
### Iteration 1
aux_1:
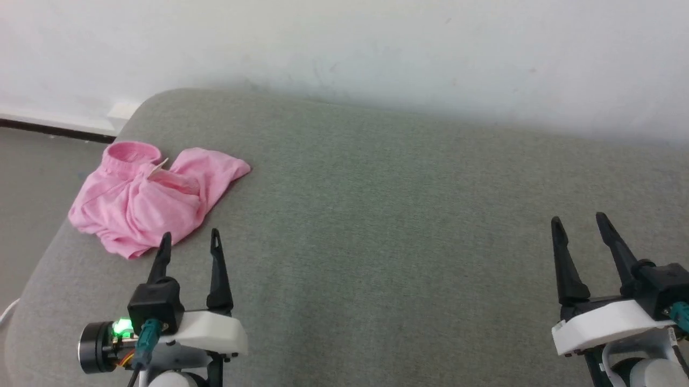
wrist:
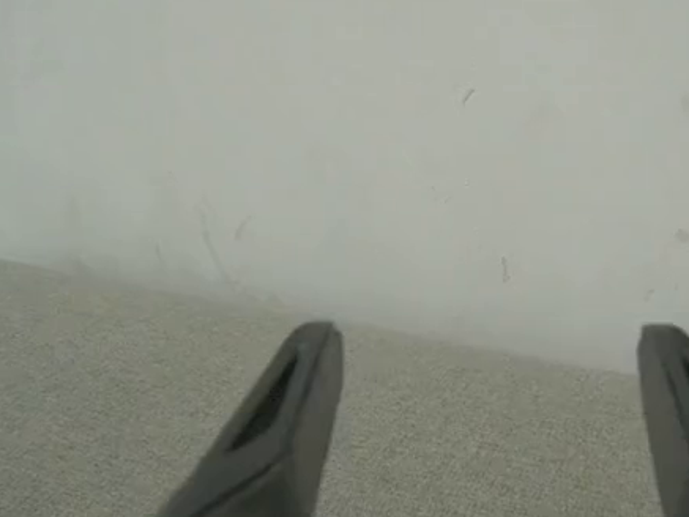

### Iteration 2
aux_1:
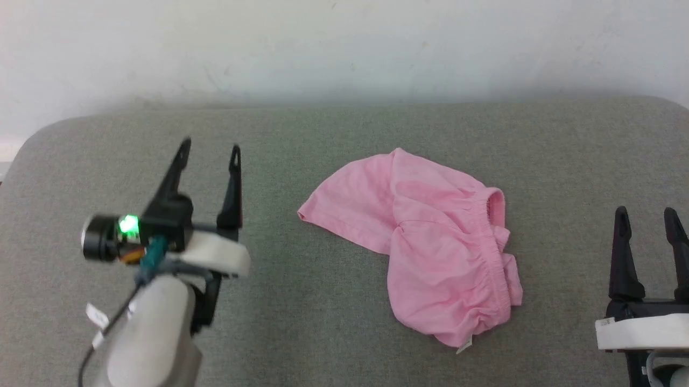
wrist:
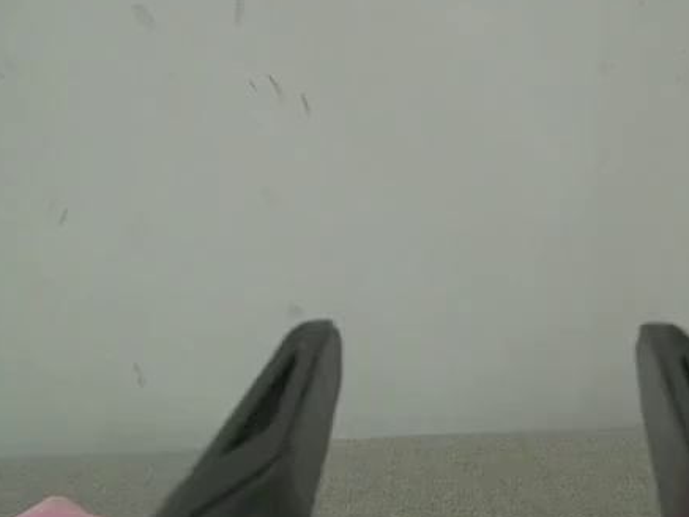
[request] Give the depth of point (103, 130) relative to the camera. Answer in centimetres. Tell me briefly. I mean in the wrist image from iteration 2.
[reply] Depth: 56.0cm.
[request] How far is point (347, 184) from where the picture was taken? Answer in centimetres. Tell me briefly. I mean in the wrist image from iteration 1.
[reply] It's roughly 59.9cm from the lens.
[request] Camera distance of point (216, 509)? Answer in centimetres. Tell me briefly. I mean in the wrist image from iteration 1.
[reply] That's 8.3cm.
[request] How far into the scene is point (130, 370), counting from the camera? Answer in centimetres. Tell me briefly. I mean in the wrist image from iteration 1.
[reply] It's roughly 45.2cm from the lens.
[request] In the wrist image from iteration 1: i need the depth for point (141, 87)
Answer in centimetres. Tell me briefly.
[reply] It's roughly 65.5cm from the lens.
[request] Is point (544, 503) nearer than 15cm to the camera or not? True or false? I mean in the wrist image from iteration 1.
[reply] False
